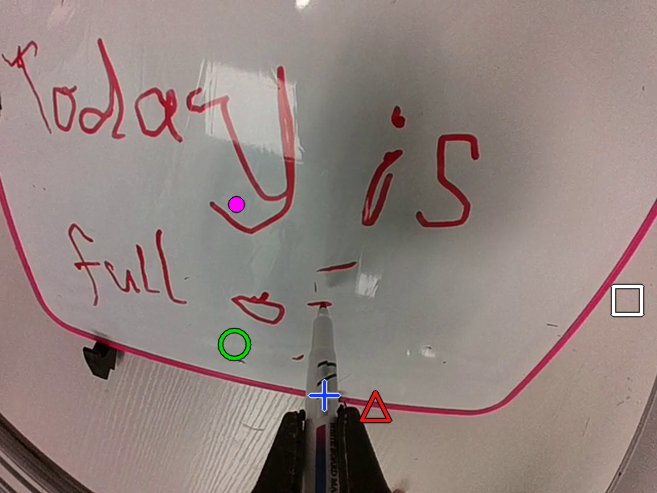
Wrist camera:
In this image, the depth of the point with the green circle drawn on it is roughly 198 mm.
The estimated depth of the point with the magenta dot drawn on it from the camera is 145 mm.
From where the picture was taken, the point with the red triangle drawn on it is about 226 mm away.
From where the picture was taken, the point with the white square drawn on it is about 258 mm away.
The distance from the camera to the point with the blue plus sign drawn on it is 99 mm.
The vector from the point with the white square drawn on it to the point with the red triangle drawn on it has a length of 276 mm.
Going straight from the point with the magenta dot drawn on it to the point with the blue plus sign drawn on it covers 85 mm.
